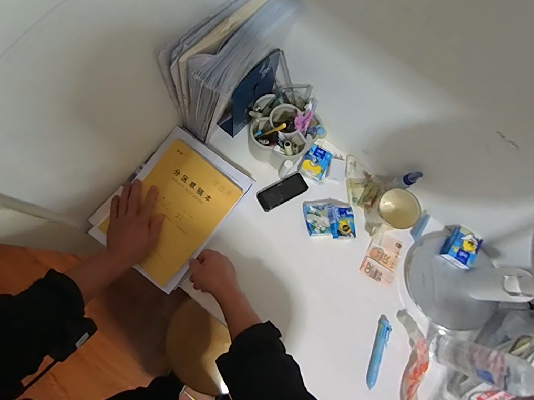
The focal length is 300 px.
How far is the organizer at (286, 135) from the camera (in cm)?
66.6
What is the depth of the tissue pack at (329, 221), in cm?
67.5
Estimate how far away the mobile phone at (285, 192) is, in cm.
70.1
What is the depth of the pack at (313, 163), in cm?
71.3
